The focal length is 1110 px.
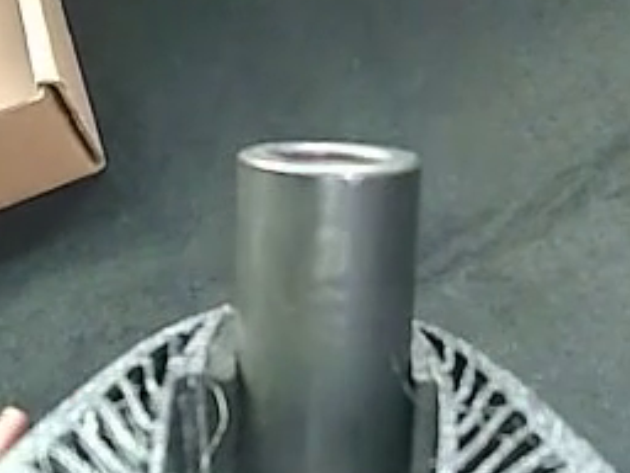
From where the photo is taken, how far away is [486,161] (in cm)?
31.4

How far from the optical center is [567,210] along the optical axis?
0.983 feet

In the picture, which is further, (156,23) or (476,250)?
(156,23)

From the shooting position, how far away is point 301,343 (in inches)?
4.62

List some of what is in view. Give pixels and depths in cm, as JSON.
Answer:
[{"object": "held sleeve", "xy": [323, 319], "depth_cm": 11.6}]

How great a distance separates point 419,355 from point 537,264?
0.173 metres

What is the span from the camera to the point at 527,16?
0.339 metres

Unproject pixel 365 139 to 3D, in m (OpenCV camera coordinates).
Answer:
(0.015, -0.029, 0.327)

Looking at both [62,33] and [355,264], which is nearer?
[355,264]

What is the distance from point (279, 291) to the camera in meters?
0.117

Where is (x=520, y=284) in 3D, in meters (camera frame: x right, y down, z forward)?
(0.054, 0.012, 0.291)

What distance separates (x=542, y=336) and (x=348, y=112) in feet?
0.308

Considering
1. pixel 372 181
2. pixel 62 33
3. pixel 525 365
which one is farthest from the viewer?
pixel 62 33

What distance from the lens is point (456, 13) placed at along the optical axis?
1.135 feet

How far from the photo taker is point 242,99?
0.346m

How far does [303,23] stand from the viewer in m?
0.357

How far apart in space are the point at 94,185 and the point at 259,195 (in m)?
0.231

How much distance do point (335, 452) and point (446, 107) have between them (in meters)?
0.220
